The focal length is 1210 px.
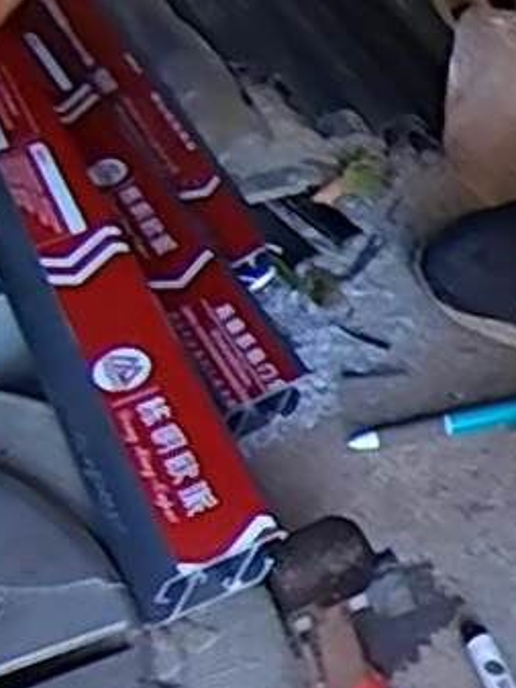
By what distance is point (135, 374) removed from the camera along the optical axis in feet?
1.535

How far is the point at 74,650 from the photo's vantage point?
0.405 meters

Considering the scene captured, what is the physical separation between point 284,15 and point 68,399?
1.518ft

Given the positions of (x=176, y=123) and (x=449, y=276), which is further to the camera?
(x=176, y=123)

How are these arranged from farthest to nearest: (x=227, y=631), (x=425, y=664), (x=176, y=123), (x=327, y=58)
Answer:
(x=327, y=58), (x=176, y=123), (x=425, y=664), (x=227, y=631)

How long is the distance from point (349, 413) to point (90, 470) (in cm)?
17.8

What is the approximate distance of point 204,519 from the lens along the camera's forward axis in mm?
419

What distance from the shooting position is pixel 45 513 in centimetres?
43.9

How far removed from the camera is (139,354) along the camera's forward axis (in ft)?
1.553

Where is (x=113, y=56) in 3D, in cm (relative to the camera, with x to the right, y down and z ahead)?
(-9.5, -19.0, 80.7)

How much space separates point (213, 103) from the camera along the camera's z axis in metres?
0.737

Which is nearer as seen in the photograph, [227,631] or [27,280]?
[227,631]

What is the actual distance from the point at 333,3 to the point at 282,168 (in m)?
0.159

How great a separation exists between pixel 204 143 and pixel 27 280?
193 millimetres

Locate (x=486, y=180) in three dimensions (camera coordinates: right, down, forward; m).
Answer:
(0.132, -0.094, 0.693)

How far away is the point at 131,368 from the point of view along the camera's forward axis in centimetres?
46.9

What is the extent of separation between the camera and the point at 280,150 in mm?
731

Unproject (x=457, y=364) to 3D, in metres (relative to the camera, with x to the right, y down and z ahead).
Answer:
(0.103, 0.011, 0.621)

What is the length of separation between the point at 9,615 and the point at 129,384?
98mm

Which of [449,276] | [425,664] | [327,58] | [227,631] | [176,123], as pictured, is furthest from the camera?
[327,58]

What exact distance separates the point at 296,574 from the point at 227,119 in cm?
38.3

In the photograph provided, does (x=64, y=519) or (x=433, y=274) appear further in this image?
(x=433, y=274)

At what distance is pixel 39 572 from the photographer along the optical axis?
0.423m
